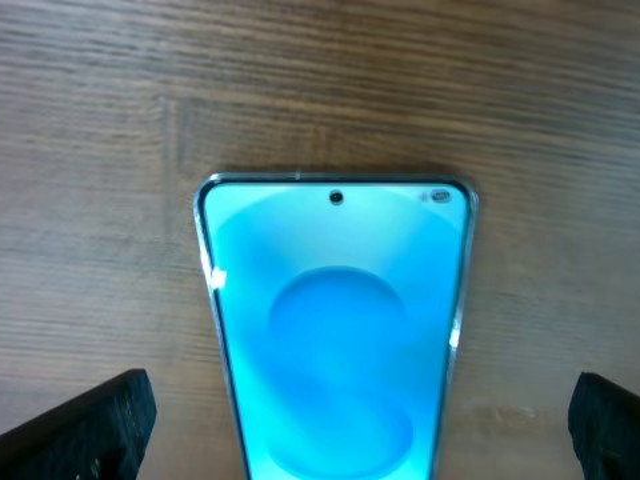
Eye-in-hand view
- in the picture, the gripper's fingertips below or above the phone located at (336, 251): below
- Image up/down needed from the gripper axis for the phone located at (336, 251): up
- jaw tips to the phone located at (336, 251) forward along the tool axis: 4 cm
